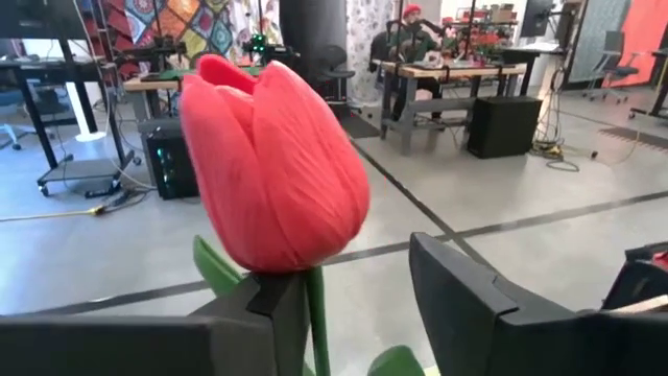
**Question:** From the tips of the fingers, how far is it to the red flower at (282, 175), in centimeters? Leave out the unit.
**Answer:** 4.7

